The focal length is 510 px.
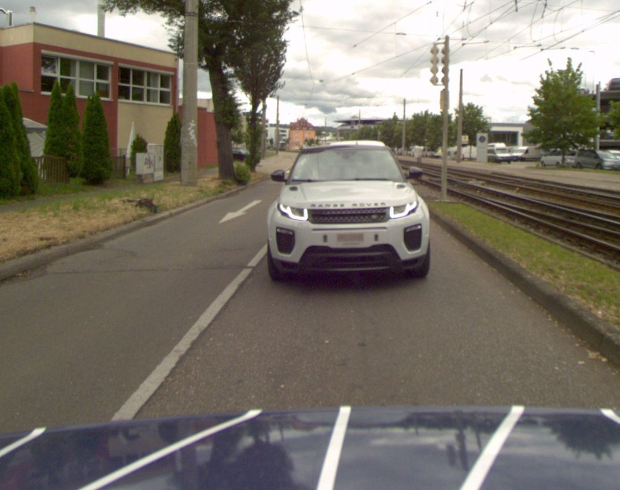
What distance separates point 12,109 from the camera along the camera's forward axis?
14.2 meters

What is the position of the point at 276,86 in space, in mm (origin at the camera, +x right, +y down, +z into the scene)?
(-1738, -8532, 26571)

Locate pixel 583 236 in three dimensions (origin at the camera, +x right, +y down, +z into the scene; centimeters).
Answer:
(538, -16, 972)

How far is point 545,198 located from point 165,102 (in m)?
22.6

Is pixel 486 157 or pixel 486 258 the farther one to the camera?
pixel 486 157

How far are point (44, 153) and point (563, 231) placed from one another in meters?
15.6

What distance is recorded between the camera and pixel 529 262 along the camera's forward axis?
664cm

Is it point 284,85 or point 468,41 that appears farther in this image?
point 284,85

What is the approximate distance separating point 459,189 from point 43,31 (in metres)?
20.0

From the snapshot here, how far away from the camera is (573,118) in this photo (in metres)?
40.6

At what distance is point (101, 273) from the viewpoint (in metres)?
7.65

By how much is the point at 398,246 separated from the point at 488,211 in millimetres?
9240

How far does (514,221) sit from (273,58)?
60.3ft

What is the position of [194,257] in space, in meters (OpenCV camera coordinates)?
(-1.81, 0.14, 8.52)

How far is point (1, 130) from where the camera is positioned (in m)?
13.6

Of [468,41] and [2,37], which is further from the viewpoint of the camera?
[2,37]

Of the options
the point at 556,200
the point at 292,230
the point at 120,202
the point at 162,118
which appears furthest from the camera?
the point at 162,118

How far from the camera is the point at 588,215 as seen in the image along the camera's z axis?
11.9 meters

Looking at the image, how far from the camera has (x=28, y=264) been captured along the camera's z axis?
7690 mm

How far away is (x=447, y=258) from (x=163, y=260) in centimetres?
438

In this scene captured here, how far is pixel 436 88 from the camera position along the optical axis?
13.3 metres

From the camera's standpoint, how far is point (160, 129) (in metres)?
29.5

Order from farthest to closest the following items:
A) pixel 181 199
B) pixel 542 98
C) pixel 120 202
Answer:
1. pixel 542 98
2. pixel 181 199
3. pixel 120 202
